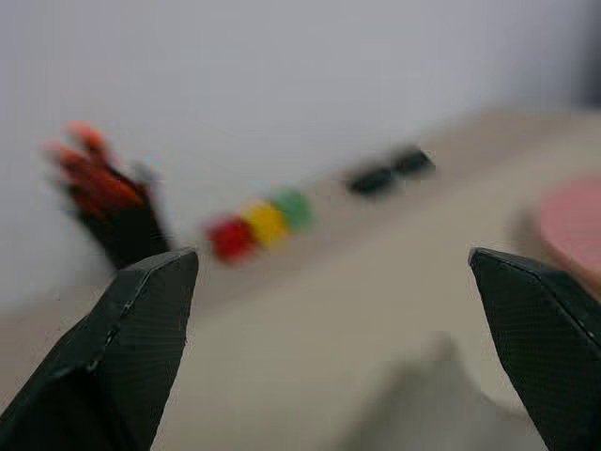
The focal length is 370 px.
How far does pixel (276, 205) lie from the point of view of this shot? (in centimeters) Roughly 46.2 cm.
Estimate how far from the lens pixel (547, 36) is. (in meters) Roughly 0.802 m.
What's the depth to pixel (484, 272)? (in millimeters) Roughly 97 mm.
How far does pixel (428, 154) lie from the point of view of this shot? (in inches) Roughly 23.4 in.
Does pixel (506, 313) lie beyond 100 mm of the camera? No.
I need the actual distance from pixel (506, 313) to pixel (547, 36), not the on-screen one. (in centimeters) Roughly 97.3 cm.
